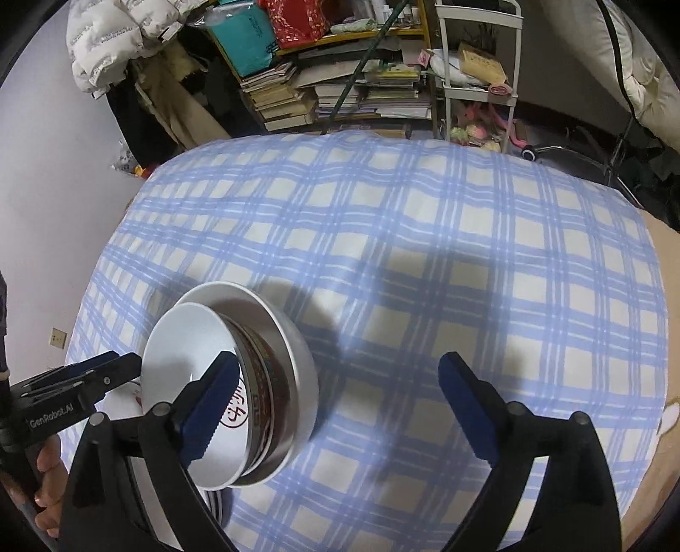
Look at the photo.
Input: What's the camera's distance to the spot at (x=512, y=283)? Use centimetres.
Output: 16.4
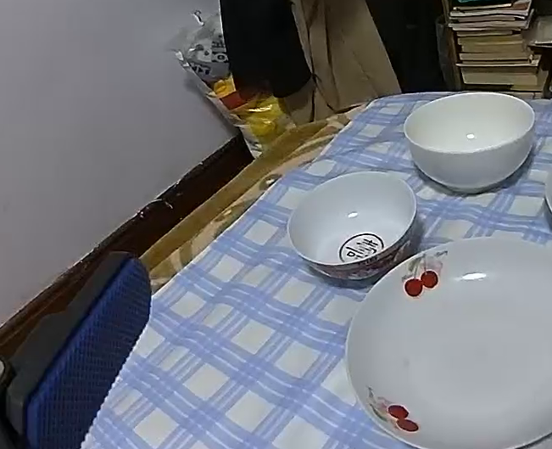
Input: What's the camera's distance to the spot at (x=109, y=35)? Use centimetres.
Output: 116.4
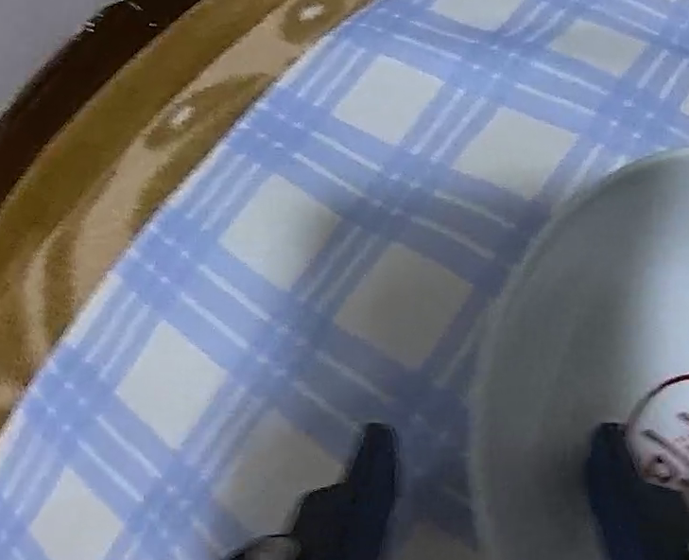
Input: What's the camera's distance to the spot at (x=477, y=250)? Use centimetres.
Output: 15.6
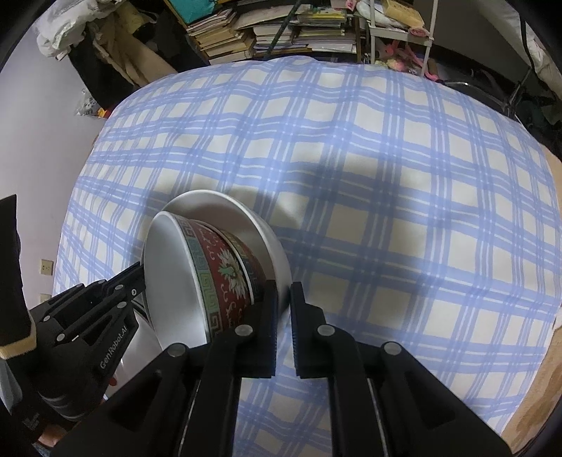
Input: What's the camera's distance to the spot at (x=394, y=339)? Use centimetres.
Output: 13.1
